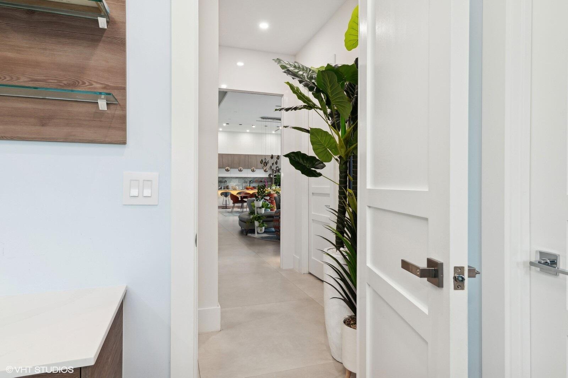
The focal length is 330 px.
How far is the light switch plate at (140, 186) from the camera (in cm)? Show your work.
Edges: (123, 189), (158, 189)
Physical size ≈ 13.3 cm
Size in the image = 158 − 123 = 35 px
Depth = focal length × physical size / size in the image = 330 × 13.3 / 35 = 125.4 cm
